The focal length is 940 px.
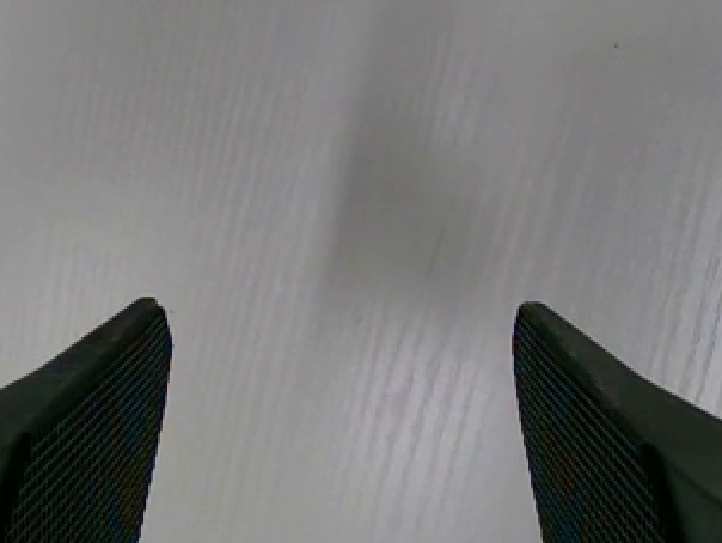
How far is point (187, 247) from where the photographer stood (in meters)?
0.273

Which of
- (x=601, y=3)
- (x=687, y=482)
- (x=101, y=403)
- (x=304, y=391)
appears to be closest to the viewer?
(x=687, y=482)

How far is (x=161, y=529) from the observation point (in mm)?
290

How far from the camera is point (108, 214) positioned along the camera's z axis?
27.5 centimetres

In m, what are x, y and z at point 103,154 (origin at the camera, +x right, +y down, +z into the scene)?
(-0.075, -0.035, 0.272)

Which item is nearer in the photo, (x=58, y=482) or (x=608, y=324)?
(x=58, y=482)

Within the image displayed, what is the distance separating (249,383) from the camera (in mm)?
276

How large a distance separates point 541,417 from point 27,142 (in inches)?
7.93

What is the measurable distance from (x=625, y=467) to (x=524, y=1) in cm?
18.0

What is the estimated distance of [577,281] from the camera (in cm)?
25.5

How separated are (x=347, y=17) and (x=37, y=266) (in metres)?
0.120

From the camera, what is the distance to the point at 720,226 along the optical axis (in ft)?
0.806

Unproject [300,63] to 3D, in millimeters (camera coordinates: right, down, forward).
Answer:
(-17, -58, 258)

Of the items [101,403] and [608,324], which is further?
[608,324]

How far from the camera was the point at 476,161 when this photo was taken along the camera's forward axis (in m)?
0.254

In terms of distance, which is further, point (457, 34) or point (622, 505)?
point (457, 34)

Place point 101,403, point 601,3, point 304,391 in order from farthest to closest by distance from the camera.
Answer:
point 304,391 > point 601,3 > point 101,403

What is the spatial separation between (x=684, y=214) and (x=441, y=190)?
2.55 inches

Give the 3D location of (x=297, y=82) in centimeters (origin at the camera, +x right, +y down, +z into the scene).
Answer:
(-1.8, -5.3, 25.9)

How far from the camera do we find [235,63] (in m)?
0.261

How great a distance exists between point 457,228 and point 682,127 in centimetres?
6.5

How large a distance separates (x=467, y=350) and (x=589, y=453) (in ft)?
0.526

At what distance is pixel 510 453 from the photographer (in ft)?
0.873
